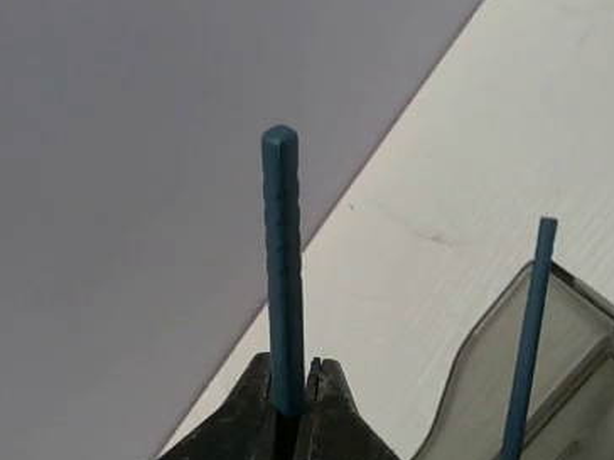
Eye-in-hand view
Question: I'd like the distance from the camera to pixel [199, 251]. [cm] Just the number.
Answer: 32.0

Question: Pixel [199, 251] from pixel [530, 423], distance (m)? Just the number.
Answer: 0.170

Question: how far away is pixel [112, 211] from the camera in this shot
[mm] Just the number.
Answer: 289

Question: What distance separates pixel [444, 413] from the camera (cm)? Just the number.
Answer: 20.3

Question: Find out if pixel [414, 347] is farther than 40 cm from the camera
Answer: No.

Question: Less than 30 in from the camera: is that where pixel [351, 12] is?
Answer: Yes.

